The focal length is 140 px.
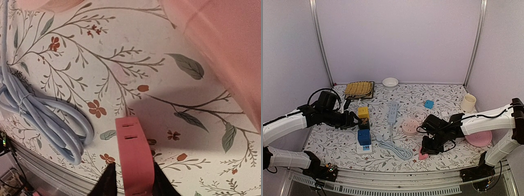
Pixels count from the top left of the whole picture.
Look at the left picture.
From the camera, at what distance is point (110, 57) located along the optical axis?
3.86 inches

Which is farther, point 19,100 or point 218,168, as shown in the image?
point 19,100

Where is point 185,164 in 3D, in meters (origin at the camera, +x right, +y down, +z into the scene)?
(0.050, 0.062, 0.112)

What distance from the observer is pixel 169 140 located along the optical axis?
0.353ft

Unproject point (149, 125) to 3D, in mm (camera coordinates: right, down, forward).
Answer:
(14, 22, 109)

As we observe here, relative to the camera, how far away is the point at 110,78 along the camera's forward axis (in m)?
0.10

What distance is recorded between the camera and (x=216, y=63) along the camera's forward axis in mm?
75

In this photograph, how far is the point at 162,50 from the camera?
0.276ft

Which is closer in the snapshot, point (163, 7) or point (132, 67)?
point (163, 7)

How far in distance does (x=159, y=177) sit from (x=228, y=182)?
4.02 inches

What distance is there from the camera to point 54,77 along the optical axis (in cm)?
12.6

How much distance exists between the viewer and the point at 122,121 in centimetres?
10.4

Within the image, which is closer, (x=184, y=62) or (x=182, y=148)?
(x=184, y=62)

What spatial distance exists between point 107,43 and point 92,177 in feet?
0.59

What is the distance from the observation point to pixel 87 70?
0.11m

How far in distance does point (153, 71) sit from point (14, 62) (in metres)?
0.20

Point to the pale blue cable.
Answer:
(49, 118)

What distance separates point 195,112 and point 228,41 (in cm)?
5.4
